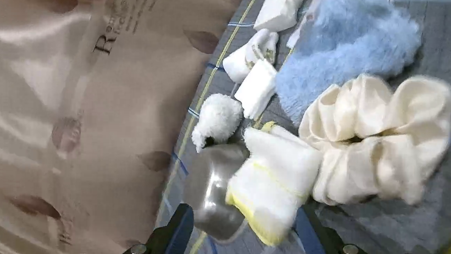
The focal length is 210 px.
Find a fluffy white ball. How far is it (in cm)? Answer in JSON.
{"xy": [218, 120], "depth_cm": 23.3}
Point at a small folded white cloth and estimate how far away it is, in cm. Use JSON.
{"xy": [256, 90], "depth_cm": 21.1}
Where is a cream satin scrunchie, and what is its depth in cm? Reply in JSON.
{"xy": [380, 146], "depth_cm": 7.4}
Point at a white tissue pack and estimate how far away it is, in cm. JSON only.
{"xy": [281, 6], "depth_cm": 20.0}
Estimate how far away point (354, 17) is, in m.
0.097
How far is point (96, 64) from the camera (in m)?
0.340
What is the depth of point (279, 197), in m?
0.121
